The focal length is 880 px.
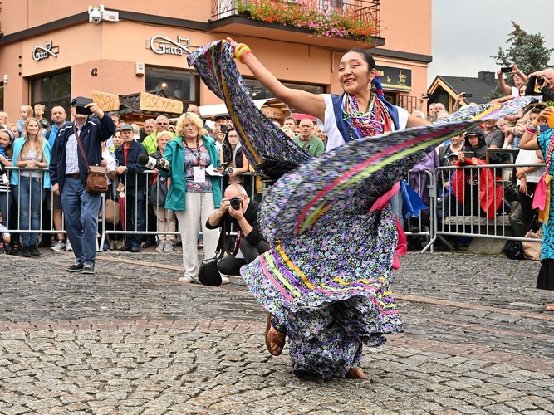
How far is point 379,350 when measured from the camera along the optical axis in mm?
6032

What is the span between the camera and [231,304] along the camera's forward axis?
8.17 metres

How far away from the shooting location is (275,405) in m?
4.48

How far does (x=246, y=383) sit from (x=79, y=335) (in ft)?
5.91

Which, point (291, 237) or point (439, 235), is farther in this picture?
point (439, 235)

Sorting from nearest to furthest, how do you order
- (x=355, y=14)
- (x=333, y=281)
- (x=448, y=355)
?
(x=333, y=281)
(x=448, y=355)
(x=355, y=14)

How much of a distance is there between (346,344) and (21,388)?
1.79m

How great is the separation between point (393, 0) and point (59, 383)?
1030 inches

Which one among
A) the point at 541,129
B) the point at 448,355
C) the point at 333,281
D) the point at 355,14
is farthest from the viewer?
the point at 355,14

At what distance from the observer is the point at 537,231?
12.2 m

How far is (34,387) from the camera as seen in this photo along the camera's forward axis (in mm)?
4760

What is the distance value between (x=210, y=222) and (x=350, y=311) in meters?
4.58

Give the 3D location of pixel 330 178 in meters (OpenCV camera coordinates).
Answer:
(0.28, -0.16, 4.72)

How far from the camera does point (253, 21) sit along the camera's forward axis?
24.7 metres

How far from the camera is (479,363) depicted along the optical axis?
5.62 m

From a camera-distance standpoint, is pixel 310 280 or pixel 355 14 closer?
pixel 310 280

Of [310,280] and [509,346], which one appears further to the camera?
[509,346]

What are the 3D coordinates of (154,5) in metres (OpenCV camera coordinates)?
(-3.33, -5.47, 23.84)

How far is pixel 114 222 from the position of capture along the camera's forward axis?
14145 mm

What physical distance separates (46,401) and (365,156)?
208cm

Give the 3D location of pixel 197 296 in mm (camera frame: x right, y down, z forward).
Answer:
(-787, 881, 8694)

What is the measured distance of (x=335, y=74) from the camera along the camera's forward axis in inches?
1100

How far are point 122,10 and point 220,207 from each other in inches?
594
